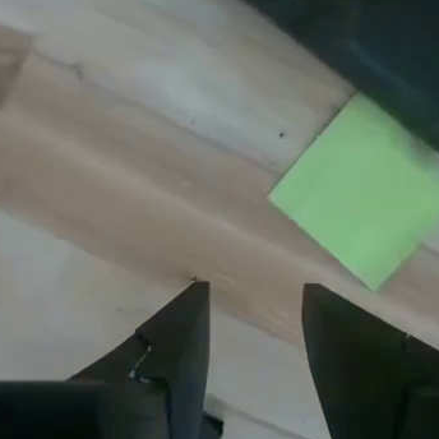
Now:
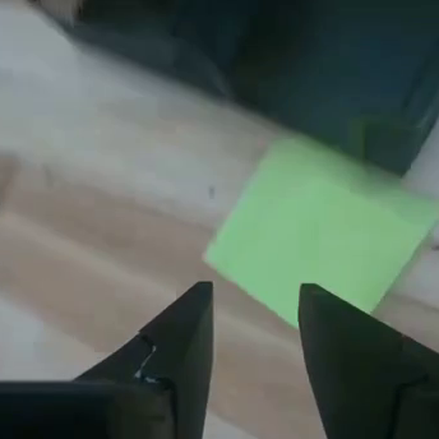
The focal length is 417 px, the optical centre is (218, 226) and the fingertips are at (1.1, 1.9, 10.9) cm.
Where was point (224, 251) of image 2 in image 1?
[287, 193]
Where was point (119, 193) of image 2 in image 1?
[174, 116]
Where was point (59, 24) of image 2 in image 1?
out of view
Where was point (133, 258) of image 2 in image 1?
[188, 187]
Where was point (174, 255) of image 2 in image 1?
[233, 190]
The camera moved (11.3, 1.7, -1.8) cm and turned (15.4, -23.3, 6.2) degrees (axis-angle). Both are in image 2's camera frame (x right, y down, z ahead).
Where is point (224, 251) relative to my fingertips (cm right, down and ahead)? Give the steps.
In image 1: (287, 193)
Lens distortion: small
With the camera's turn undone = (287, 193) rotated by (-15.4, 23.3, -6.2) degrees = (491, 292)
Parallax in x = 491 - 224 = 267 px
Pixels from centre = 491 - 218 = 273 px
Depth = (focal length * move right - pixels from centre * move ahead) / parallax = (417 * 11.3 - 273 * (-1.8)) / 267 = (4712.1 - (-491.4)) / 267 = 5203.5 / 267 = 19.5 cm
Right of the camera = (x - centre x) * depth / focal length = (224 - 218) * 19.5 / 417 = 0.3 cm
Down from the camera = (y - centre y) * depth / focal length = (251 - 226) * 19.5 / 417 = 1.2 cm
From the fingertips = (right, down, depth) - fingertips = (0.3, 1.2, 19.5) - (1.1, 1.9, 10.9) = (-0.8, -0.7, 8.6) cm
Between the fingers? no
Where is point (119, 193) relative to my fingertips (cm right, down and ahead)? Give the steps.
In image 1: (174, 116)
Lens distortion: small
With the camera's turn undone = (174, 116) rotated by (-15.4, 23.3, -6.2) degrees = (341, 226)
Parallax in x = 341 - 119 = 222 px
Pixels from centre = 341 - 218 = 123 px
Depth = (focal length * move right - pixels from centre * move ahead) / parallax = (417 * 11.3 - 123 * (-1.8)) / 222 = (4712.1 - (-221.4)) / 222 = 4933.5 / 222 = 22.2 cm
Right of the camera = (x - centre x) * depth / focal length = (119 - 218) * 22.2 / 417 = -5.3 cm
Down from the camera = (y - centre y) * depth / focal length = (193 - 226) * 22.2 / 417 = -1.8 cm
From the fingertips = (right, down, depth) - fingertips = (-5.3, -1.8, 22.2) - (1.1, 1.9, 10.9) = (-6.4, -3.7, 11.3) cm
Between the fingers? no
